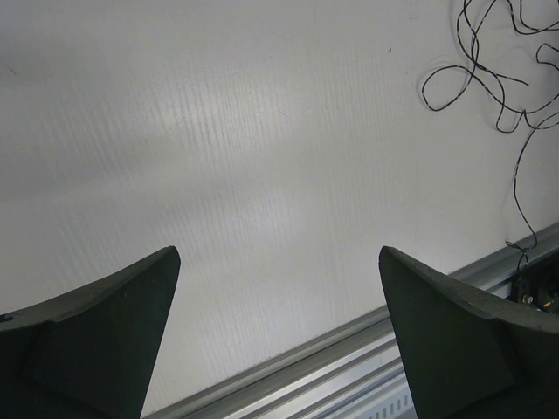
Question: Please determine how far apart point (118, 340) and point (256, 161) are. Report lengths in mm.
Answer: Roughly 182 millimetres in a straight line.

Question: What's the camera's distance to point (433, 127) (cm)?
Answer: Close to 32.7 centimetres.

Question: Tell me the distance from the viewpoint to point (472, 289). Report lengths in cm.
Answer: 9.7 centimetres, roughly.

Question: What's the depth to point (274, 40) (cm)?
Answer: It's about 24.1 centimetres away.

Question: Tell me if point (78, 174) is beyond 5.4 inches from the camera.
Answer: Yes.

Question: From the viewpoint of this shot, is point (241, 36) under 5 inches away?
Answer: No.

